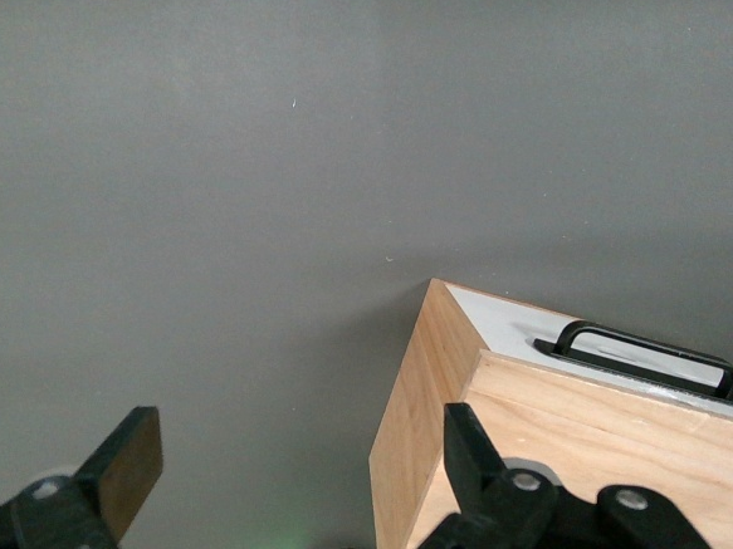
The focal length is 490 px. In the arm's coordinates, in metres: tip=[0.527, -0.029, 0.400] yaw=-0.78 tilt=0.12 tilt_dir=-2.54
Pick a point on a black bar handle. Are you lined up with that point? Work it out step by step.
Black bar handle: at (563, 351)
Spot straight below the gripper: (333, 235)
Gap right in the image: about 0.201 m
Gap up in the image: about -0.077 m
Image right, in the arm's axes = (cos(yaw), sin(yaw)) = (cos(-0.78), sin(-0.78)) = (0.711, -0.703)
Image up, in the arm's axes = (-sin(yaw), cos(yaw)) = (0.703, 0.711)
Move = gap right * image right + gap up * image up = 0.201 * (0.711, -0.703) + (-0.077) * (0.703, 0.711) = (0.089, -0.196) m
Goal = tip + move = (0.527, -0.029) + (0.089, -0.196) = (0.616, -0.225) m
Length of the move = sqrt(0.089^2 + (-0.196)^2) = 0.215 m
Lined up (within 0.02 m)? 0.215 >= 0.02, so no
